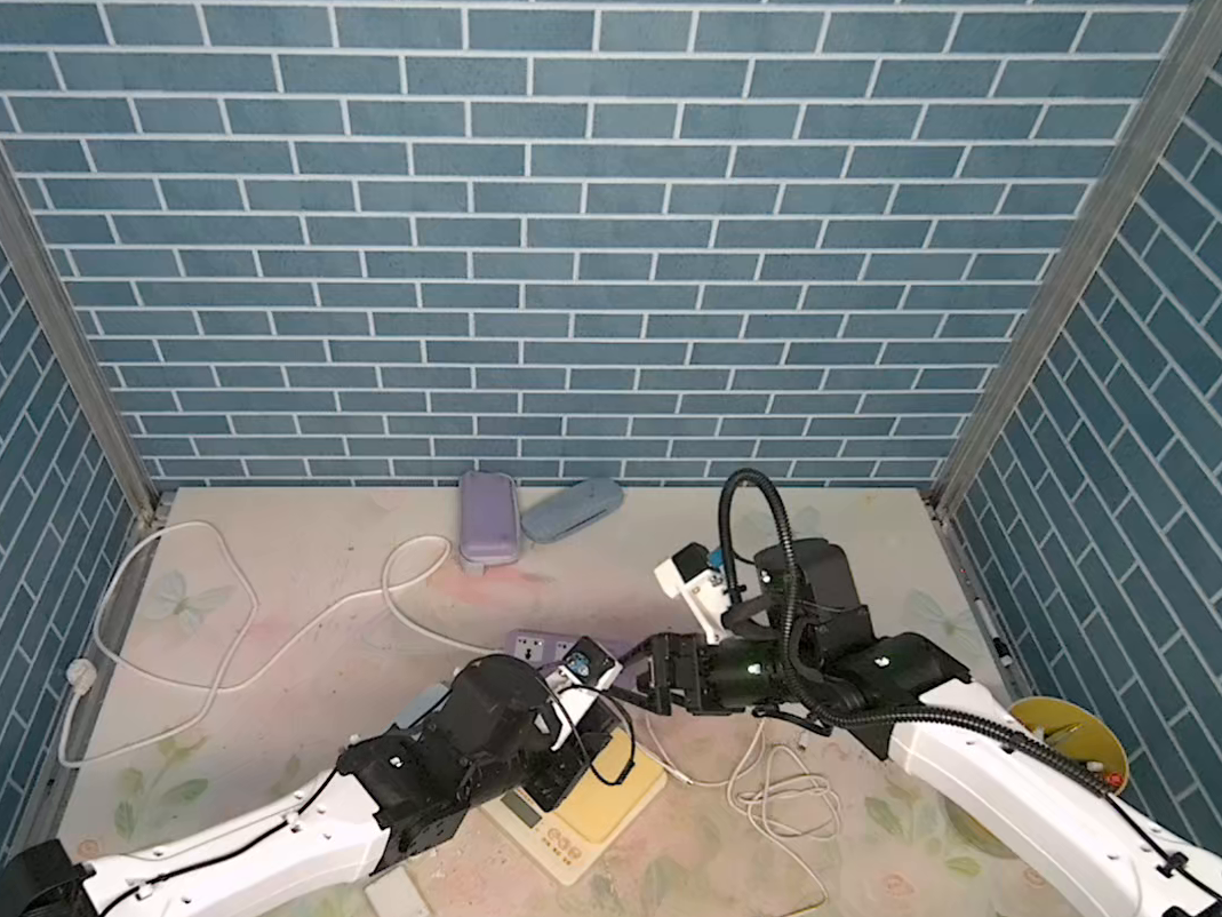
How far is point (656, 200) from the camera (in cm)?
92.9
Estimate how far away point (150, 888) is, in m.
0.454
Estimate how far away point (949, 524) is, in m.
1.281
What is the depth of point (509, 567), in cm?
113.6
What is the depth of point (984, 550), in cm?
119.1
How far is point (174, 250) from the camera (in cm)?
97.7
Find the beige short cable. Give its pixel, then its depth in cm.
(814, 907), 86.0 cm
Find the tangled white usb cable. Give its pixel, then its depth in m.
(791, 800), 0.931 m
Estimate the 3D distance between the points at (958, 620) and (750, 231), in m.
0.571
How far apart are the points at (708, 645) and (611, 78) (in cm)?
56.8
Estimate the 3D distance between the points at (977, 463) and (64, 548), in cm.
124.6
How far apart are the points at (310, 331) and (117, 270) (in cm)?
22.8
